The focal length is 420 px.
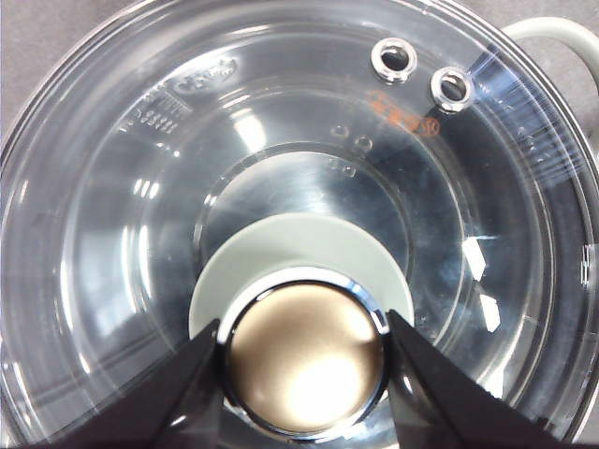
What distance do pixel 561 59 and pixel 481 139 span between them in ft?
0.524

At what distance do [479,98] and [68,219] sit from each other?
0.184m

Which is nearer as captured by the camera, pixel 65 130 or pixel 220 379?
pixel 220 379

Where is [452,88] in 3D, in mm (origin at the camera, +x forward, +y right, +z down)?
(176, 58, -56)

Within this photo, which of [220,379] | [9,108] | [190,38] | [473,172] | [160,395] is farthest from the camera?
[9,108]

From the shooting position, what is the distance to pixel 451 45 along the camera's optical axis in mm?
164

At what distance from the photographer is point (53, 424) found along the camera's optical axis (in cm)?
16.9

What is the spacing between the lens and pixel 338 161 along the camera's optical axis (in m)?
0.270

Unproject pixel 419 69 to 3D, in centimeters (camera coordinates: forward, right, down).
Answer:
(17.2, 4.4, -6.2)

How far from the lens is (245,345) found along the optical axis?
10.5 cm

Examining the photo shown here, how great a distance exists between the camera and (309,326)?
0.347ft

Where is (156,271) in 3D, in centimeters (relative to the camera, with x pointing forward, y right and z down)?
(25.2, -9.2, 2.8)

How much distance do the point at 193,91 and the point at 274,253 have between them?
11.3 cm

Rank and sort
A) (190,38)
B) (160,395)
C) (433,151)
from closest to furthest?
(160,395) < (190,38) < (433,151)

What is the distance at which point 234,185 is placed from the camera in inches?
10.67

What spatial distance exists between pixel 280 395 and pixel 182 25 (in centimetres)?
13.5

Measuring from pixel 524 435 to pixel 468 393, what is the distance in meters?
0.014

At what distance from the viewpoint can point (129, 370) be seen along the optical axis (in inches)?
8.22

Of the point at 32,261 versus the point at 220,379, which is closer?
the point at 220,379

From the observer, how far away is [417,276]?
26.4 cm

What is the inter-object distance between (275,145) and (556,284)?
0.550 ft

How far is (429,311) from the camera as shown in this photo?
0.837ft
